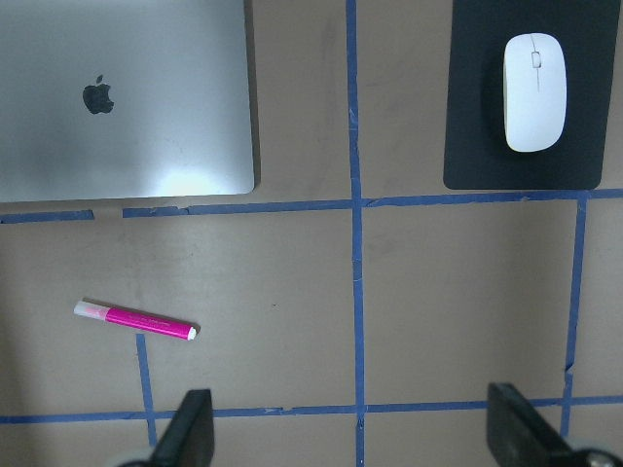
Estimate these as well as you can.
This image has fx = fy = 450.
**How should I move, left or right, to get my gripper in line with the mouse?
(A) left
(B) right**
(B)

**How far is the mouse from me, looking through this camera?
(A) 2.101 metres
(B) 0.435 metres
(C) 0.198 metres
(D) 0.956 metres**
(B)

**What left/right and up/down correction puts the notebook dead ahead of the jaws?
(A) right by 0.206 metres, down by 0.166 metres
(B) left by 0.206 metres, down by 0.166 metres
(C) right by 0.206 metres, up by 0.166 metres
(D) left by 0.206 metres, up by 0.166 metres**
(D)

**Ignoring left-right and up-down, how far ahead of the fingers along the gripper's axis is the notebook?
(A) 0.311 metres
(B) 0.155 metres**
(A)

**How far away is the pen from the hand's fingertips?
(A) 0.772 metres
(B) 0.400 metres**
(B)

